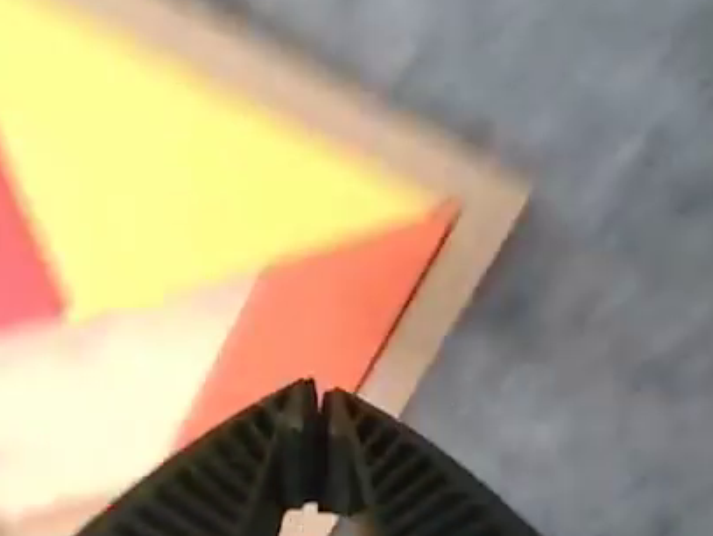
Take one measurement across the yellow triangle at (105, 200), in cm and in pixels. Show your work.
Physical span ~ 4.3 cm
Endpoints: (61, 283), (179, 61)
Span in pixels = sqrt((179 - 61)**2 + (283 - 61)**2) = 251 px
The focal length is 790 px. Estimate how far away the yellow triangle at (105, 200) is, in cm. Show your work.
Depth = focal length * physical span / span in pixels = 790 * 4.3 / 251 = 13.5 cm
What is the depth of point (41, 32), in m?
0.129
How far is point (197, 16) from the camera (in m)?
0.130
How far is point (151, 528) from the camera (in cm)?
9.1
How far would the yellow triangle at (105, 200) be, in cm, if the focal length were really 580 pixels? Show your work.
Depth = focal length * physical span / span in pixels = 580 * 4.3 / 251 = 9.9 cm
